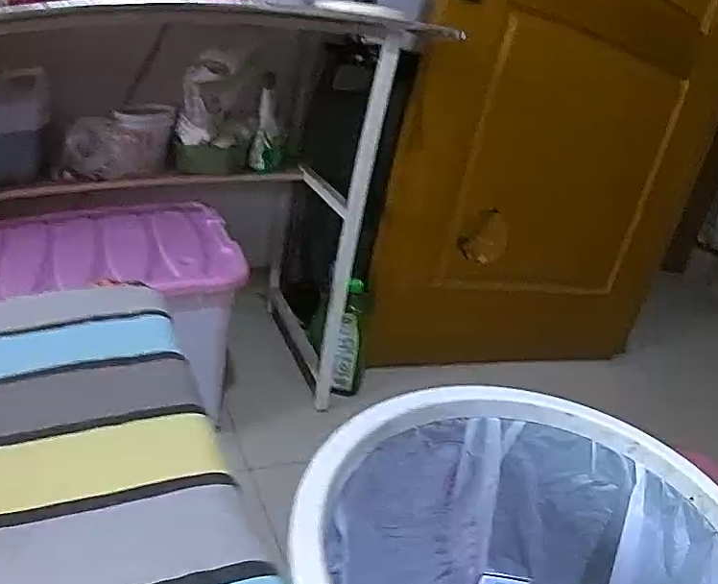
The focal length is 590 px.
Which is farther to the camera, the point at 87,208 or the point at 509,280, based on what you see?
the point at 509,280

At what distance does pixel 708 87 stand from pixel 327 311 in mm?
1073

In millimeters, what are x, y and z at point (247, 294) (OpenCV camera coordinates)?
(-278, -2, 1465)

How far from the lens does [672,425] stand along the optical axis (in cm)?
134.2

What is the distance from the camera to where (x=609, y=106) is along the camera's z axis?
46.45 inches

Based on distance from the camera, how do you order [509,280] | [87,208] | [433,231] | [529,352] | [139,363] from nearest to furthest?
[139,363], [87,208], [433,231], [509,280], [529,352]

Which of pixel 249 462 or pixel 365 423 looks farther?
pixel 249 462

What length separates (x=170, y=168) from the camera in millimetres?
1108

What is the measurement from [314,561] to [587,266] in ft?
4.356

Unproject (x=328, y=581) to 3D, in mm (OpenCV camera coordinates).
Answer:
(-13, 102, 192)

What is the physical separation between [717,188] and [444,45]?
2279mm

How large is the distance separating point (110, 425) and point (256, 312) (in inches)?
46.85

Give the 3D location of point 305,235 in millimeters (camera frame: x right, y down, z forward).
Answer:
(-116, -125, 1287)

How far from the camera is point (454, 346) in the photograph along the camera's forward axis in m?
1.351

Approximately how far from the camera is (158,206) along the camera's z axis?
3.612ft

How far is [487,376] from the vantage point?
4.481 feet

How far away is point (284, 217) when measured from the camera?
139.3 centimetres

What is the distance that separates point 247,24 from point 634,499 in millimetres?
997

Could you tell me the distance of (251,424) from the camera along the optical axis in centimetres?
106.9

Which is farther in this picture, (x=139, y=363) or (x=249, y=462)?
(x=249, y=462)

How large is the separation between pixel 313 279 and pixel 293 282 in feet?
0.376

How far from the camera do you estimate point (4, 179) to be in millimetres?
963

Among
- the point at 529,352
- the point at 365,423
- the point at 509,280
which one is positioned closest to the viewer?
the point at 365,423
